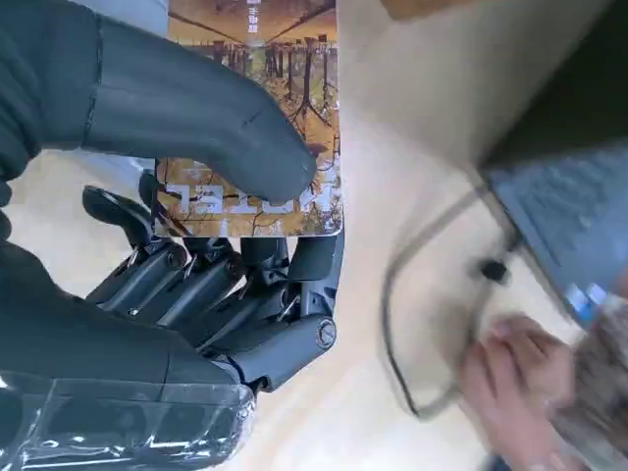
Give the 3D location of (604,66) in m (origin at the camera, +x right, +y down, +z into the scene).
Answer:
(0.196, -0.115, 0.291)

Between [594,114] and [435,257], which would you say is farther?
[435,257]

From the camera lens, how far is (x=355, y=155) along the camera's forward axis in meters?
0.297

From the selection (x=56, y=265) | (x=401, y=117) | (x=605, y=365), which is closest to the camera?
(x=56, y=265)

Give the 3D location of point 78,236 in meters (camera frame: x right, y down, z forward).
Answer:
(-0.125, 0.001, 0.220)

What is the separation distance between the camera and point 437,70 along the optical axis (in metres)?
0.310

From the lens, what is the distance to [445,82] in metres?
0.317

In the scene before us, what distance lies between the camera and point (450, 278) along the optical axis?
1.222 feet

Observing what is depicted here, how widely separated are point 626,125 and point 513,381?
0.210 m

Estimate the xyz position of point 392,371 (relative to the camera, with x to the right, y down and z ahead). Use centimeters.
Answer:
(6.7, 11.7, 36.7)

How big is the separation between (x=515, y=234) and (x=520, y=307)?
85 mm

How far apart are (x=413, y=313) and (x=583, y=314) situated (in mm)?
229

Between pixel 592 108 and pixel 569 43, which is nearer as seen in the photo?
pixel 592 108

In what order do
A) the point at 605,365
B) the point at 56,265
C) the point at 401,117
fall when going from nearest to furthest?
the point at 56,265 → the point at 401,117 → the point at 605,365

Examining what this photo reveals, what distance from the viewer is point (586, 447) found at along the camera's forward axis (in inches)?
25.43

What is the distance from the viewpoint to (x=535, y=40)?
0.346 m

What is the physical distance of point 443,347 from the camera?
0.390m

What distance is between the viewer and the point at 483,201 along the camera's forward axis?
0.367m

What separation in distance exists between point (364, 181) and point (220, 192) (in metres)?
0.198

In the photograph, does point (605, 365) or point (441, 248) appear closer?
point (441, 248)

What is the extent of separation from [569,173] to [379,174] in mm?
202

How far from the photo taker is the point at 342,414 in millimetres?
354

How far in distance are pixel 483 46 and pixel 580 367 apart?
0.634 metres
